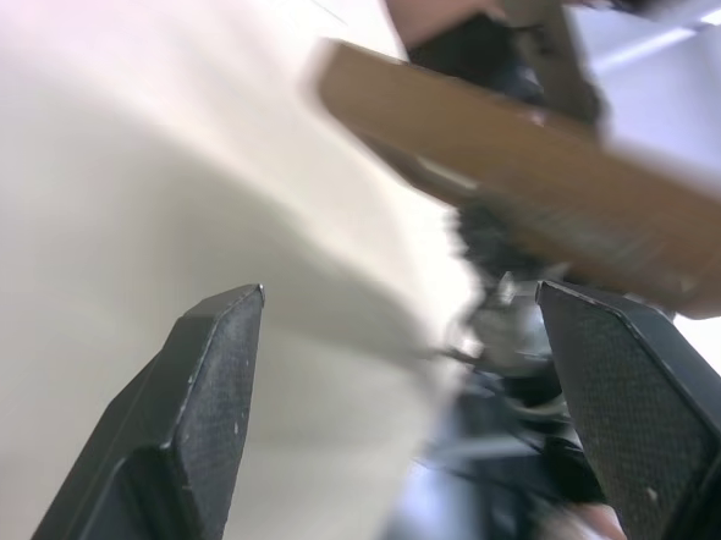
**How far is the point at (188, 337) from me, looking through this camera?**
around 2.8 in

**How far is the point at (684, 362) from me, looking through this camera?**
around 2.6 in

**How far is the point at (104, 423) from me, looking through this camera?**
around 2.4 in

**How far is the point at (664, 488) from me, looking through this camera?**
around 2.5 in

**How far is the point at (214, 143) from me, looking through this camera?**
around 8.2 in

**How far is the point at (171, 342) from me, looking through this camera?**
around 2.7 in

